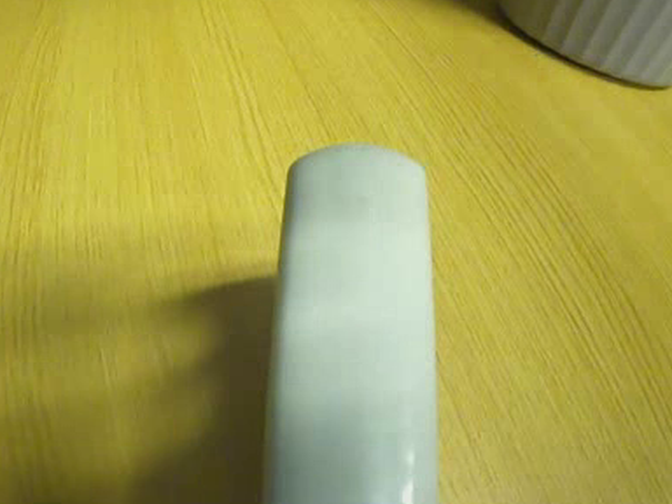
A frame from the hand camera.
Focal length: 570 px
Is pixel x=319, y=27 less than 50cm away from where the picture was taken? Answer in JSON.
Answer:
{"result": true}
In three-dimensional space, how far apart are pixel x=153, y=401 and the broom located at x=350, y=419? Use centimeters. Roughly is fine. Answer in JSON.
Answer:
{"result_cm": 11}
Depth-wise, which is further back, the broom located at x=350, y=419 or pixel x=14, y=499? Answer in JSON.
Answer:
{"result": "pixel x=14, y=499"}
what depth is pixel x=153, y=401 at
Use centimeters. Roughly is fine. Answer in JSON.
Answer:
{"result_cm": 19}
